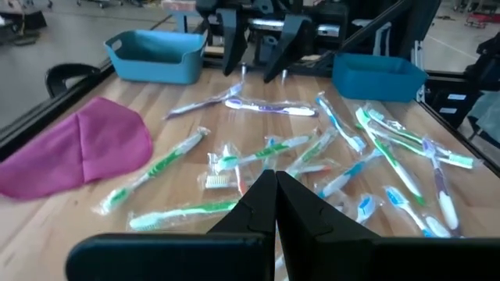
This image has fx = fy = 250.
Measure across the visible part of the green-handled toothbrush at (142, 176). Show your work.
Real size ≈ 20.5 cm
Endpoints: (98, 211), (205, 128)
Apparent size = √((205 − 98)² + (211 − 128)²) = 135 px
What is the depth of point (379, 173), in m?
0.377
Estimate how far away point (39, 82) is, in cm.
246.7
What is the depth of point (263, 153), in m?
0.373
